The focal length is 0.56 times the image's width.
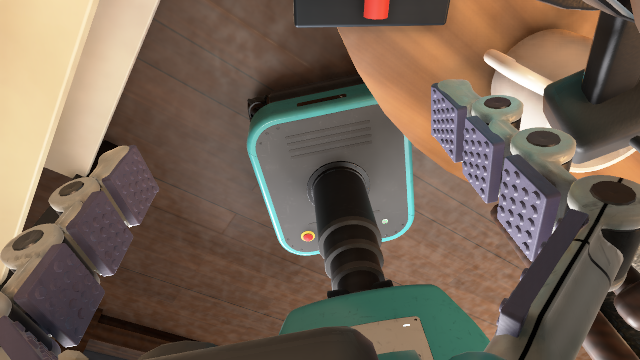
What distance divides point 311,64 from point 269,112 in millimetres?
253

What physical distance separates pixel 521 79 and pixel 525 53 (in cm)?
6.3

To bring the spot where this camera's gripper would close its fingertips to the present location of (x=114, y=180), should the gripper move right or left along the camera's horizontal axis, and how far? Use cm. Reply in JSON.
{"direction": "left", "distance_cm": 5.8}

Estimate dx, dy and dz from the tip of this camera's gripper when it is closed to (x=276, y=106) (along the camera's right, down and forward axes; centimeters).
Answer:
(-10.9, -19.0, 88.3)

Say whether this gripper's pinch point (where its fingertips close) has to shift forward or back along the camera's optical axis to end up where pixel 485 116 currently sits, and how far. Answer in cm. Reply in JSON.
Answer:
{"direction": "back", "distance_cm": 3.5}

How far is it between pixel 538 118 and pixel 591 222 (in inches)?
9.07

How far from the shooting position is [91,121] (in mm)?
982

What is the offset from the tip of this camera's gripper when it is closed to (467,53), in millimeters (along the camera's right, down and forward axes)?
(142, -94, 173)

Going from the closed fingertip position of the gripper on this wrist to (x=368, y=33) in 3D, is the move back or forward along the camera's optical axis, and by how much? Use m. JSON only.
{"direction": "forward", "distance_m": 0.156}

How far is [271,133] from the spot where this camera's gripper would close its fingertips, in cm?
87.9

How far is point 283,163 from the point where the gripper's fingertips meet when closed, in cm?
92.7

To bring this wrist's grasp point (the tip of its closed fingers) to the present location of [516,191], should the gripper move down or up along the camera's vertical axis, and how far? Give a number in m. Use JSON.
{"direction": "down", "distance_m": 0.020}

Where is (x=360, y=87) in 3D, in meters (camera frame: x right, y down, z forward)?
(0.114, -0.261, 1.032)

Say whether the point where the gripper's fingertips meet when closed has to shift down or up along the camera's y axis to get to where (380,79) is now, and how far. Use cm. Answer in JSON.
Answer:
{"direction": "up", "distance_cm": 7.4}

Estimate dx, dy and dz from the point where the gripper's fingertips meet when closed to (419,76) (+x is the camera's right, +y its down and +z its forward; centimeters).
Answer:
(10.3, -7.6, 18.1)

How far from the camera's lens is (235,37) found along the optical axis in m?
1.09

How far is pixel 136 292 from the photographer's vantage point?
1.68 m

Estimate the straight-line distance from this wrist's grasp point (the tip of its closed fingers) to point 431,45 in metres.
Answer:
0.22

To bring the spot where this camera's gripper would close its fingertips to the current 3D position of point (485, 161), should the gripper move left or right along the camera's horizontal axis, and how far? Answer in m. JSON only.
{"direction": "right", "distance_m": 0.061}

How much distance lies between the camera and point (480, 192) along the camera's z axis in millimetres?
114
